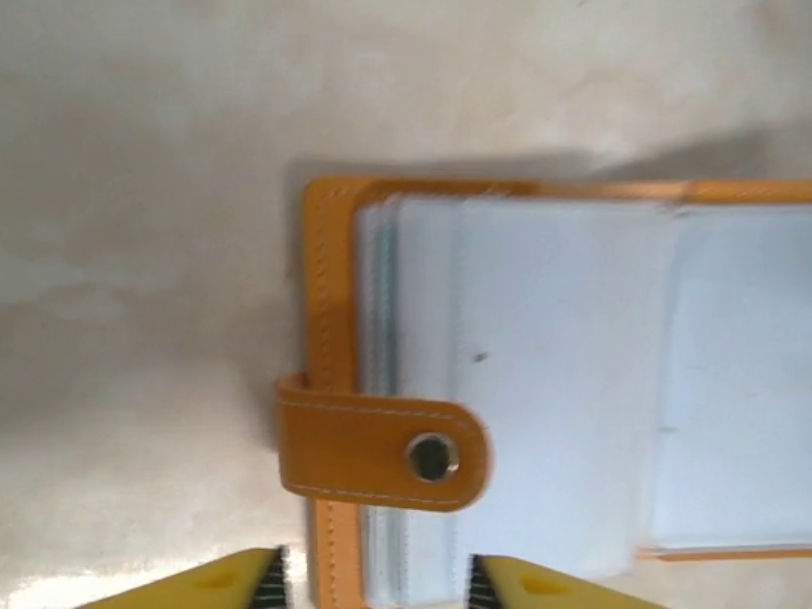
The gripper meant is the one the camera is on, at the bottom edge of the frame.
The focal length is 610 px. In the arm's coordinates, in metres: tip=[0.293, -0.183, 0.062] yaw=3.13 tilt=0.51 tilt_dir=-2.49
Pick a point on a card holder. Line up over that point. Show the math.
Card holder: at (338, 462)
Where the gripper would land: (316, 510)
Gap right in the picture ≈ 0.004 m
Gap up in the picture ≈ 0.010 m
Picture right, in the arm's axes = (cos(yaw), sin(yaw)) = (cos(3.13), sin(3.13)) = (-1.000, 0.012)
Picture up, in the arm's axes = (-sin(yaw), cos(yaw)) = (-0.012, -1.000)
Move = gap right × picture right + gap up × picture up = 0.004 × (-1.000, 0.012) + 0.010 × (-0.012, -1.000) = (-0.004, -0.010) m
Goal = tip + move = (0.293, -0.183) + (-0.004, -0.010) = (0.289, -0.193) m
Distance to move = √((-0.004)² + (-0.010)²) = 0.011 m
Lined up already (within 0.02 m)? 0.011 < 0.02, so yes
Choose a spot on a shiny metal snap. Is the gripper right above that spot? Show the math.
Shiny metal snap: at (431, 454)
Where the gripper would land: (316, 510)
Gap right in the picture ≈ 0.019 m
Gap up in the picture ≈ 0.013 m
Picture right, in the arm's axes = (cos(yaw), sin(yaw)) = (cos(3.13), sin(3.13)) = (-1.000, 0.012)
Picture up, in the arm's axes = (-sin(yaw), cos(yaw)) = (-0.012, -1.000)
Move = gap right × picture right + gap up × picture up = 0.019 × (-1.000, 0.012) + 0.013 × (-0.012, -1.000) = (-0.019, -0.013) m
Goal = tip + move = (0.293, -0.183) + (-0.019, -0.013) = (0.274, -0.196) m
Distance to move = √((-0.019)² + (-0.013)²) = 0.023 m
Lined up (within 0.02 m)? 0.023 ≥ 0.02, so no
